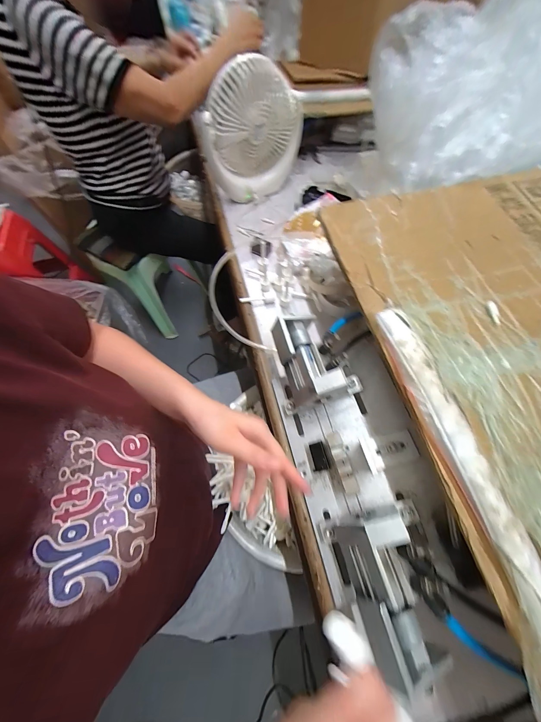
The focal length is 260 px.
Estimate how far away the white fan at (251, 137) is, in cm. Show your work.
Edge pixels: (248, 53), (248, 202)
Actual size ≈ 29.9 cm
Size in the image = 202 - 53 = 149 px
Depth = focal length × actual size / size in the image = 260 × 29.9 / 149 = 52.2 cm
